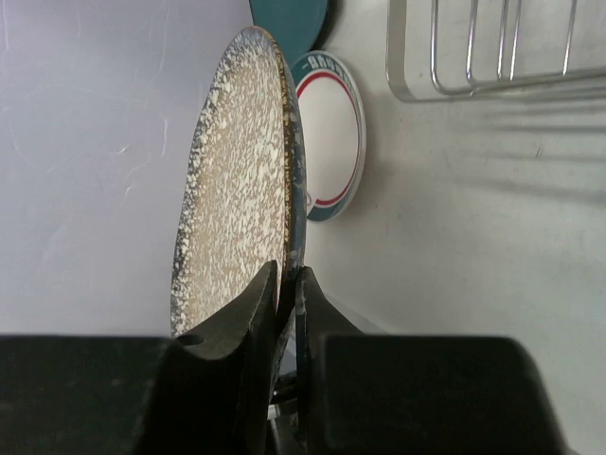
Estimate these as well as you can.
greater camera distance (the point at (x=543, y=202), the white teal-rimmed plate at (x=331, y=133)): The white teal-rimmed plate at (x=331, y=133)
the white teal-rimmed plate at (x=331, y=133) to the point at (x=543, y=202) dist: 25 centimeters
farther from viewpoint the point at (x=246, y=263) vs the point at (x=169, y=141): The point at (x=169, y=141)
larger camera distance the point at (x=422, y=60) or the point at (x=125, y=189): The point at (x=125, y=189)
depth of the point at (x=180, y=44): 57 centimeters
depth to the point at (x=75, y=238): 56 centimeters
